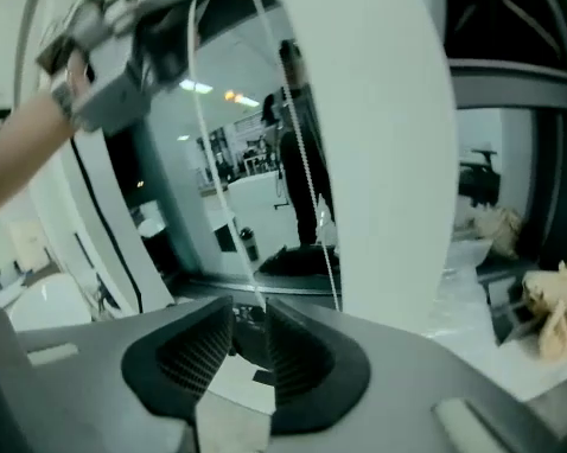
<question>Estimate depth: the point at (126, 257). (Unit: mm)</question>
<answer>Around 530 mm.</answer>
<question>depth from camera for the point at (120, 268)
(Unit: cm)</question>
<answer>Estimated at 50.2 cm.</answer>
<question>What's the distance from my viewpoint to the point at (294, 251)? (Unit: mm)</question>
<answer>Its depth is about 799 mm.</answer>
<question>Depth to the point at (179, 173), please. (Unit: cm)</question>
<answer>Depth: 80.7 cm.</answer>
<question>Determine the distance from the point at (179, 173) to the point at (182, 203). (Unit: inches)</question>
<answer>I get 6.4 in.</answer>
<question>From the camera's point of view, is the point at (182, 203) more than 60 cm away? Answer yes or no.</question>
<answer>Yes</answer>
